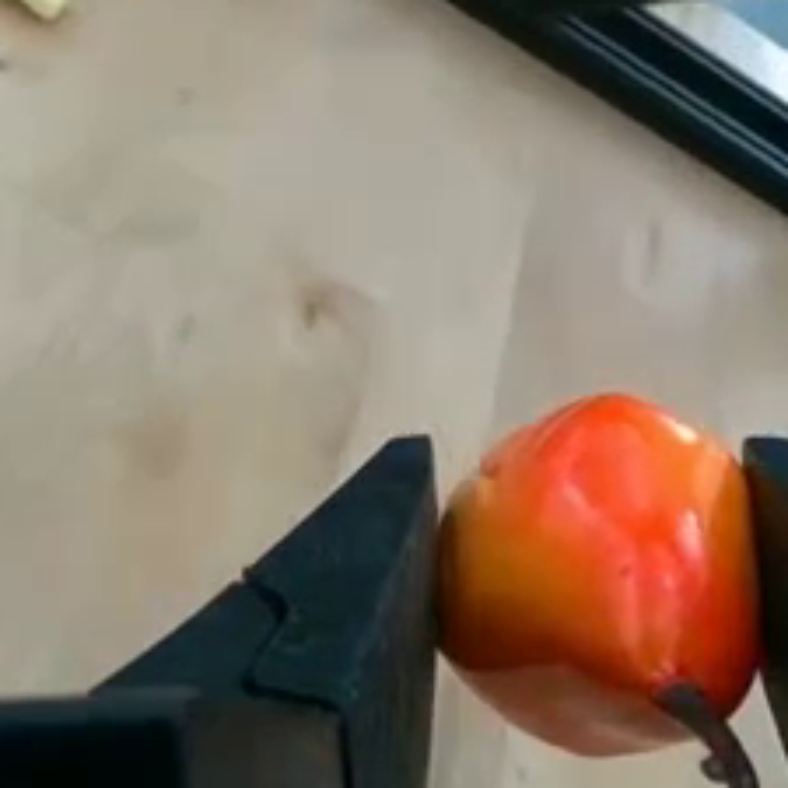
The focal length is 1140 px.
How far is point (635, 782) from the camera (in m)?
0.343
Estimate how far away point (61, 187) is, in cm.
35.9
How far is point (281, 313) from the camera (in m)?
0.378
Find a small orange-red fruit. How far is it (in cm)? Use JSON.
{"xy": [593, 579], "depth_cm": 8.8}
